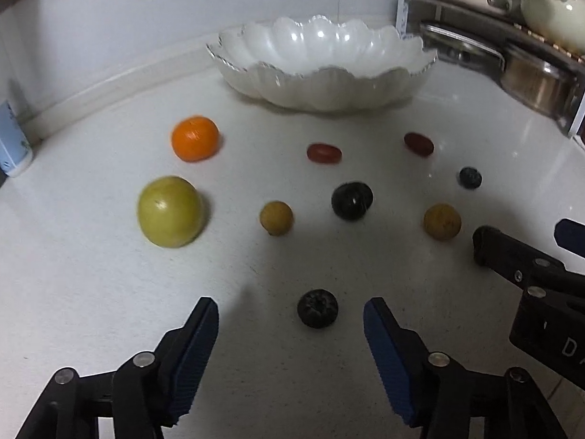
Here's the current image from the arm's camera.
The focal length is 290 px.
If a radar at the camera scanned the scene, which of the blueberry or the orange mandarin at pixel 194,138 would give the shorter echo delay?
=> the blueberry
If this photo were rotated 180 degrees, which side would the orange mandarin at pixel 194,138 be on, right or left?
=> right
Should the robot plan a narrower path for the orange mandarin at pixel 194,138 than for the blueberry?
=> no
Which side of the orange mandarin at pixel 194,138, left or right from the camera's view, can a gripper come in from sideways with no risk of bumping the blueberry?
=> left
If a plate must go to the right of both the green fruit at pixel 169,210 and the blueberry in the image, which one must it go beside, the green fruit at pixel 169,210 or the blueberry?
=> the blueberry
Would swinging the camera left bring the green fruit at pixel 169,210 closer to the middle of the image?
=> yes
